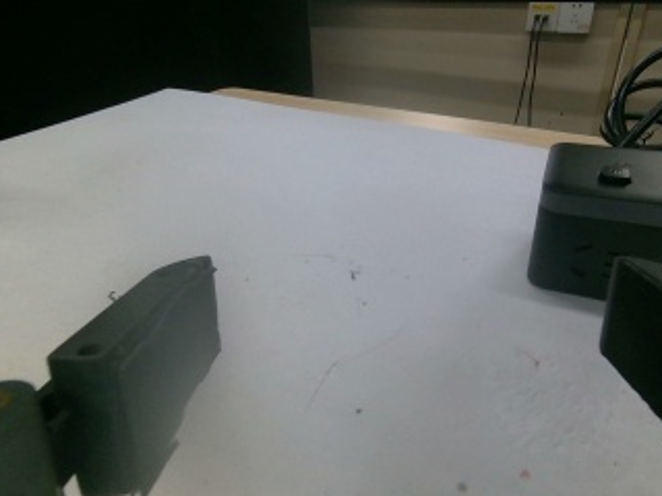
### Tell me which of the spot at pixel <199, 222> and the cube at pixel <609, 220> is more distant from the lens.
the spot at pixel <199, 222>

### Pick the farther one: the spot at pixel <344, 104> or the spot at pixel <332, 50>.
the spot at pixel <332, 50>

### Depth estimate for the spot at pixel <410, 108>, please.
155.7 cm

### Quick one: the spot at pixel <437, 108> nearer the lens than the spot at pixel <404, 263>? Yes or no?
no

